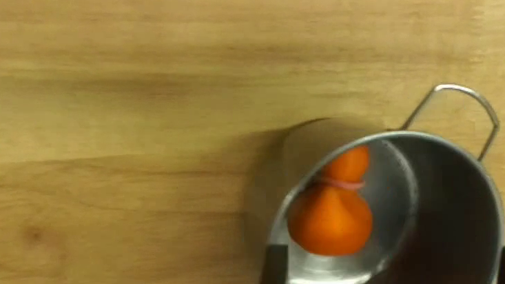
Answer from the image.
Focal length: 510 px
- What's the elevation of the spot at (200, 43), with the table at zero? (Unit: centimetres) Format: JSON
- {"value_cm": 0.0}
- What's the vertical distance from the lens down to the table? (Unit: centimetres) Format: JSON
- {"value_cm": 22.4}
